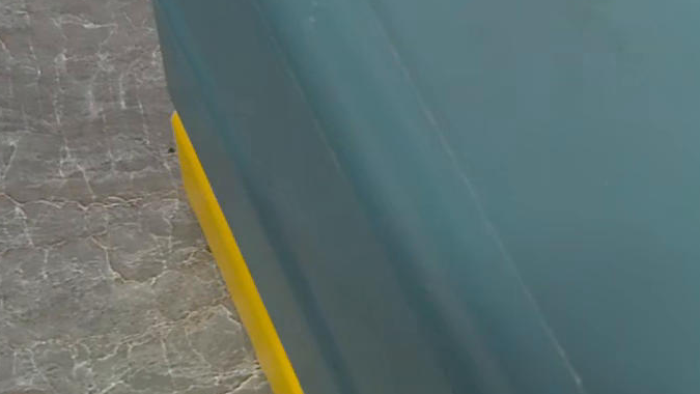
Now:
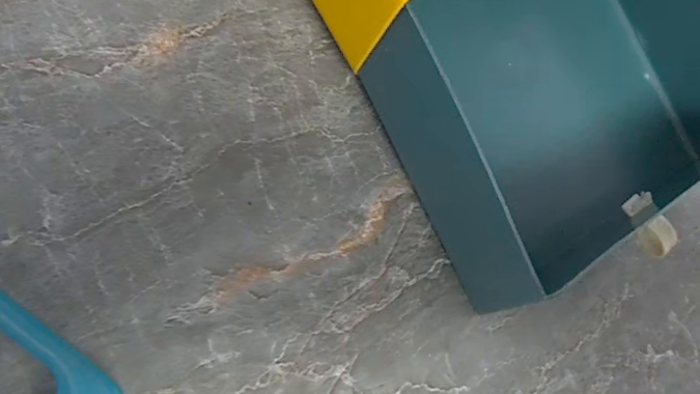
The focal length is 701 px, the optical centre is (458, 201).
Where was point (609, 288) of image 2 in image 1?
out of view
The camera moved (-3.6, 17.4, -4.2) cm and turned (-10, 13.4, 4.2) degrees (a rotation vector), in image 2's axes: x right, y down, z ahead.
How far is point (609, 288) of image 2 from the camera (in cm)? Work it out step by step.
In image 1: out of view, so can't triangulate
Estimated depth ≈ 36.7 cm
